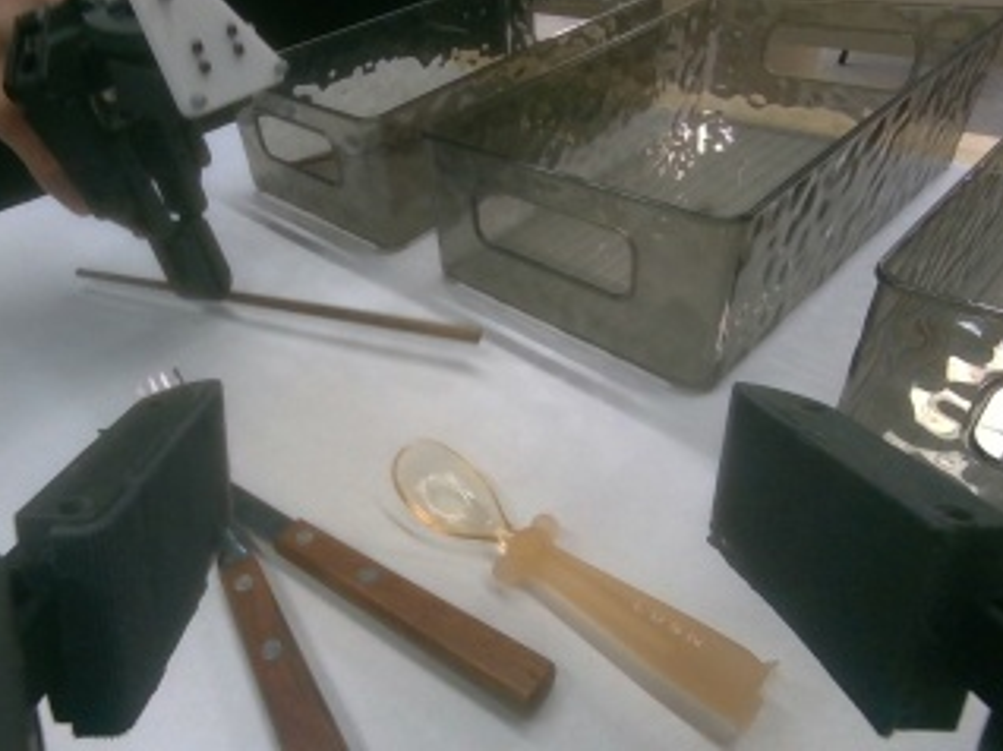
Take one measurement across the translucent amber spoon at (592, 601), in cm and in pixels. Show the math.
Physical size ≈ 13.5 cm
Endpoints: (395, 470), (755, 710)
Size in pixels = √((755 - 395)² + (710 - 470)²) = 433 px
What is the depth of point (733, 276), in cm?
23.2
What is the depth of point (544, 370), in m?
0.291
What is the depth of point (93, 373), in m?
0.332
